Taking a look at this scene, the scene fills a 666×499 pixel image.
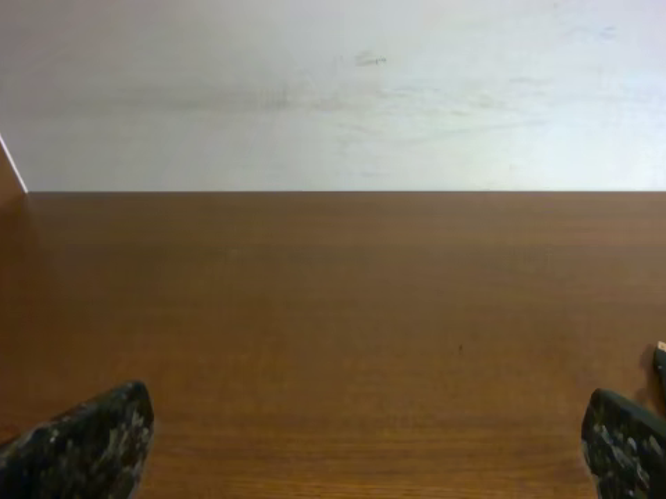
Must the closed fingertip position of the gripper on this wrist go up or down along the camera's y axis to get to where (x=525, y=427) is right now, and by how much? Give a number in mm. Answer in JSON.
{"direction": "down", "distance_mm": 82}

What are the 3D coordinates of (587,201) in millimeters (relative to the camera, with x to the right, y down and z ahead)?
(333, -63, 557)

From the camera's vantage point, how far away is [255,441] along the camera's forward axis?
0.29 metres

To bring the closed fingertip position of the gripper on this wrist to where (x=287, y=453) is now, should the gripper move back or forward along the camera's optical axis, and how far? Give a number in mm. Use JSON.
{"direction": "forward", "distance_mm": 189}

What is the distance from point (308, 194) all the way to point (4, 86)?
41.0 cm

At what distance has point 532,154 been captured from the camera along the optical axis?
571mm

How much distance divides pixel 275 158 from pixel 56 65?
289mm

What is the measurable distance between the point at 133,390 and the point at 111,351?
325mm

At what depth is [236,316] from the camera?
0.41 meters

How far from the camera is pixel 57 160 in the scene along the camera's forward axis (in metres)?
0.67

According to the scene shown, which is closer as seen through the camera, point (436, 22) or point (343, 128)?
point (436, 22)

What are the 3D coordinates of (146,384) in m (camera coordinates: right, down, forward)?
(-0.136, 0.100, 0.346)

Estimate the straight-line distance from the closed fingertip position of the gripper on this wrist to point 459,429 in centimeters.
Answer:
22.0

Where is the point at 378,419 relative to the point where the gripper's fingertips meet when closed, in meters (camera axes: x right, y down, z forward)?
(0.022, 0.080, 0.204)

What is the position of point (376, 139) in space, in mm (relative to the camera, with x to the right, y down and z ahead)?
(59, -145, 589)

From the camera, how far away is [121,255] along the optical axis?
51.7 cm

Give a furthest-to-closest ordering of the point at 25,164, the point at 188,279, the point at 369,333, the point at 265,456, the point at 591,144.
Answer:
the point at 25,164, the point at 591,144, the point at 188,279, the point at 369,333, the point at 265,456

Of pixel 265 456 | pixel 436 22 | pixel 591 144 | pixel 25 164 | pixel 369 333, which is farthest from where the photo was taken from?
pixel 25 164

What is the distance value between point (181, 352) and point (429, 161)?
39.1cm

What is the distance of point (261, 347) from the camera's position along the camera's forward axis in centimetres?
37.1

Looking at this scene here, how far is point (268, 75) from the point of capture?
566mm

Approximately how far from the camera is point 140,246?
537 millimetres

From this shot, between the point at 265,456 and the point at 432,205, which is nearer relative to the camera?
the point at 265,456

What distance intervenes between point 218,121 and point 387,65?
0.758ft

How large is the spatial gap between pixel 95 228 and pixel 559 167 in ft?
1.97

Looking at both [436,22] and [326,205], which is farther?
[326,205]

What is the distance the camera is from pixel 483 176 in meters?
0.60
